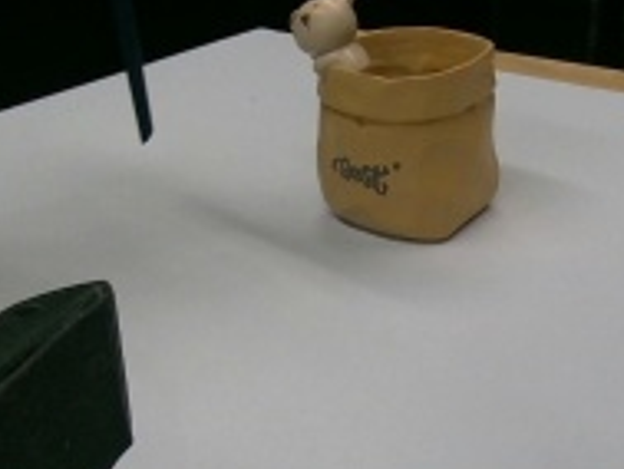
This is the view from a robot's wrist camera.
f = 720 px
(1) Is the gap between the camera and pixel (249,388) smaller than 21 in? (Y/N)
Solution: Y
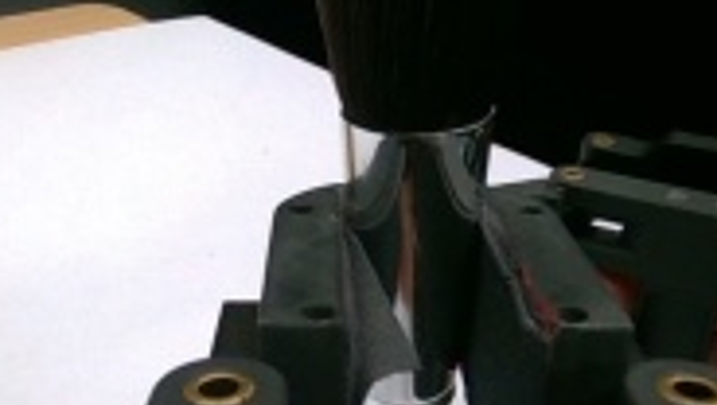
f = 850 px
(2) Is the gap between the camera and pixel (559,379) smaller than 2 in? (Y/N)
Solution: N
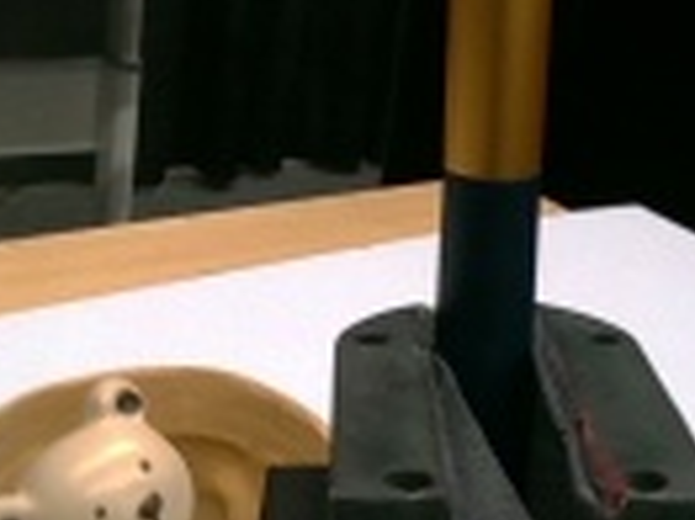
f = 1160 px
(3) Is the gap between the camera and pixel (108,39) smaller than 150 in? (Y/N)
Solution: Y
